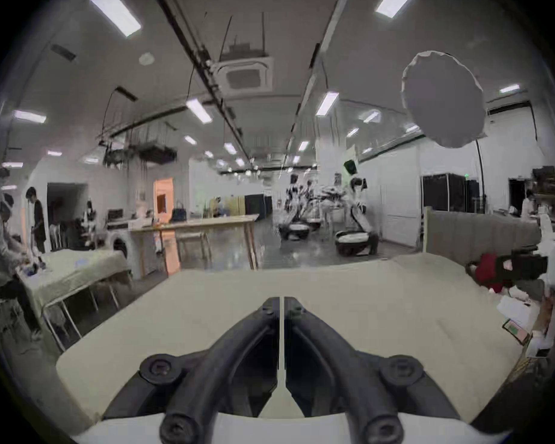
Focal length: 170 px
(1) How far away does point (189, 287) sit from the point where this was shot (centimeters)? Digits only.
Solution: 89.6
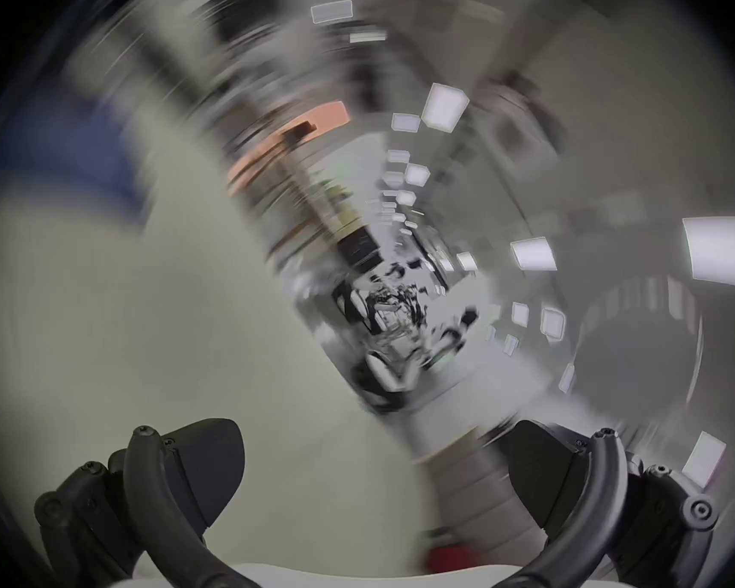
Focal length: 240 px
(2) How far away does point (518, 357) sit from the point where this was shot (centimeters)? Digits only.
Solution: 278.2
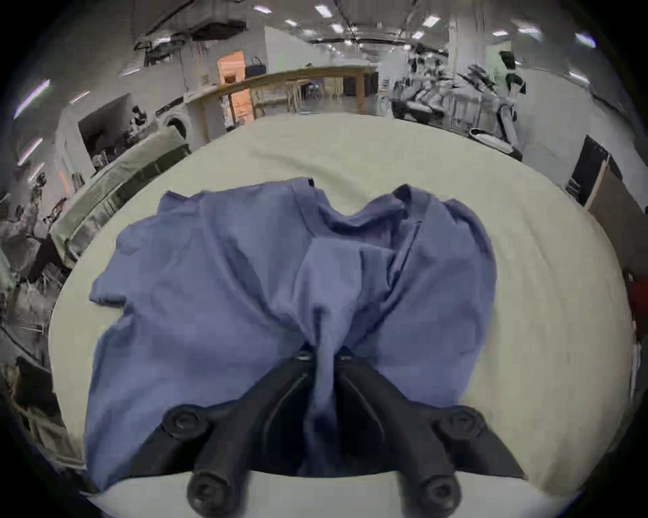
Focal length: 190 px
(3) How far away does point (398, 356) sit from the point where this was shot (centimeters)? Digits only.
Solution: 11.7
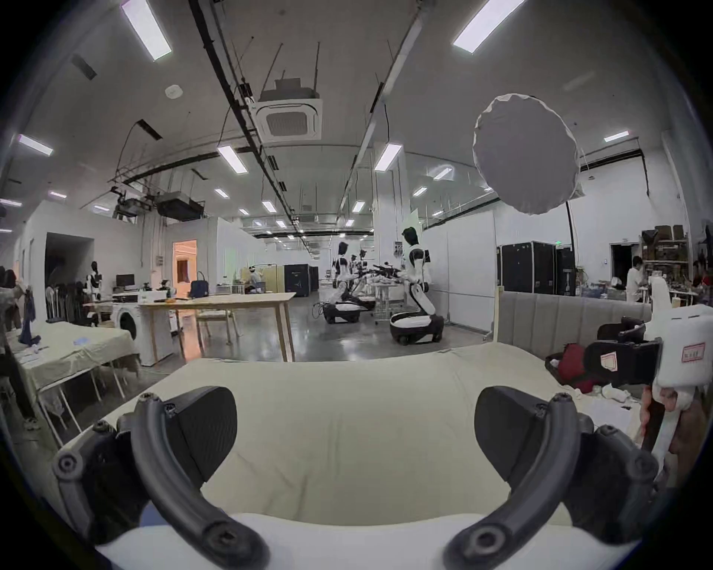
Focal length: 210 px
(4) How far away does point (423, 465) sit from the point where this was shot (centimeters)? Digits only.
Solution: 39.2
